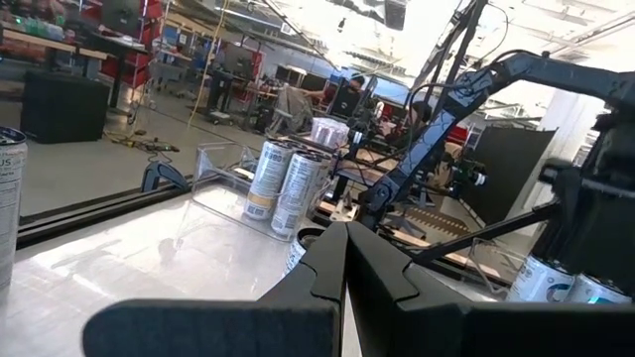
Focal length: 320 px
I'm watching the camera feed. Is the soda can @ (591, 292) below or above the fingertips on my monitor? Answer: below
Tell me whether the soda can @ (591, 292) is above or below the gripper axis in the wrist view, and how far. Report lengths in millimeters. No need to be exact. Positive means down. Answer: 193
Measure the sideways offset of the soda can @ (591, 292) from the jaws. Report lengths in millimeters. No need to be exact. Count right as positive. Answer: 307
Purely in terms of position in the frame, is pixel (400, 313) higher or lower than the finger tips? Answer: lower
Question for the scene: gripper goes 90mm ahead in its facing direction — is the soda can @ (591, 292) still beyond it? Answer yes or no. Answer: yes
